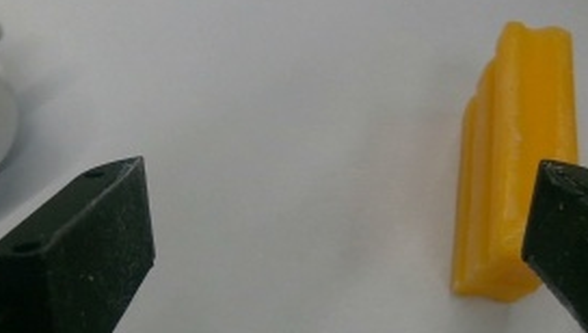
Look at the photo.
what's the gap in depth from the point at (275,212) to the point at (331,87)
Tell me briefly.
Roughly 3.6 cm farther from the camera.
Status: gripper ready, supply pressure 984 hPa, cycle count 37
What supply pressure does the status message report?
984 hPa
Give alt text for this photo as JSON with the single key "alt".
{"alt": "A ridged yellow-orange block on a pale surface, with two dark gripper fingers in view and part of a white object at the left edge."}
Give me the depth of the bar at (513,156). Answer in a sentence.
The bar at (513,156) sits about 17.8 cm away.
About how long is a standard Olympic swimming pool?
50 metres
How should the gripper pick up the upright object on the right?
Center it between the fingers, then close gently.
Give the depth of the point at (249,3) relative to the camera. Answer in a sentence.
The point at (249,3) sits about 31.2 cm away.
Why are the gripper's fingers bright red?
They aren't red; the gripper's fingers are black or very dark.
